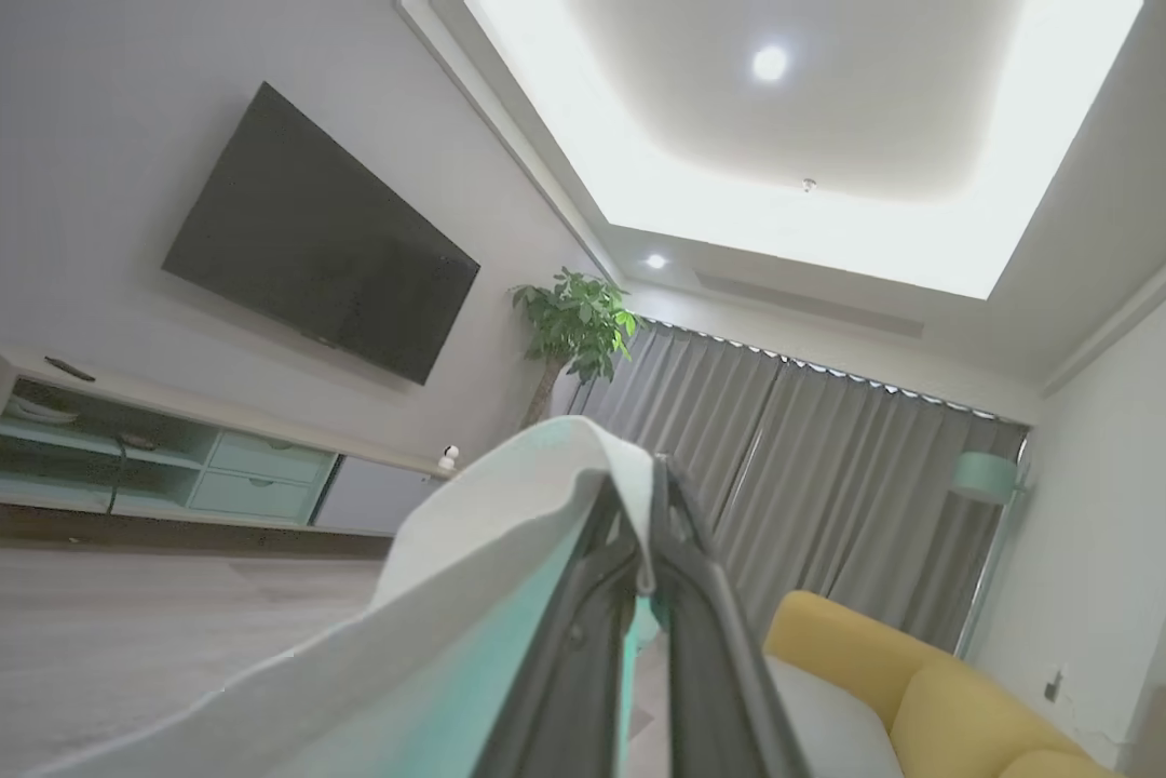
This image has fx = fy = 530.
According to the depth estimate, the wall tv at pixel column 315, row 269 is 6.9 feet from the camera.
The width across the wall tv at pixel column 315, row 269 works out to 2.3 feet.
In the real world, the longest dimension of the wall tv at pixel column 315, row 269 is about 3.8 feet.
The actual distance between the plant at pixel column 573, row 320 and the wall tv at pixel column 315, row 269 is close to 4.7 feet.
